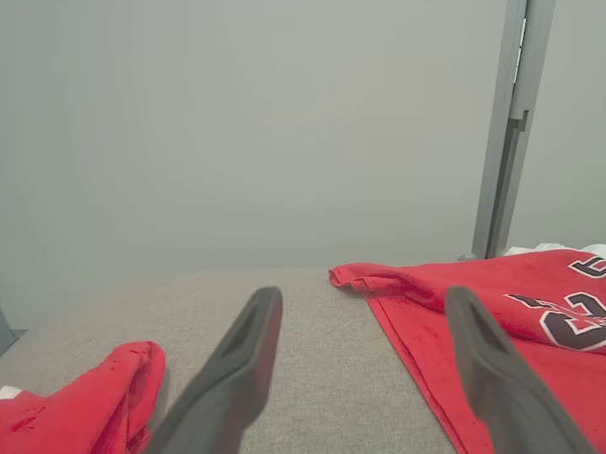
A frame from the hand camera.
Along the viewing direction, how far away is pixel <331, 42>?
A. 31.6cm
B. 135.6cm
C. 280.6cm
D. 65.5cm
D
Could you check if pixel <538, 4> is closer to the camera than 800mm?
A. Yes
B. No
A
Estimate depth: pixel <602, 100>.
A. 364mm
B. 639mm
B
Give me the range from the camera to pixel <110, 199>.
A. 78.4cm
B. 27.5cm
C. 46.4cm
A
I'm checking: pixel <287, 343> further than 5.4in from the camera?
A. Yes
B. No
A
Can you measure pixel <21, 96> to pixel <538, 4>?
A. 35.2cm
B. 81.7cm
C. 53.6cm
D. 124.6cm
B
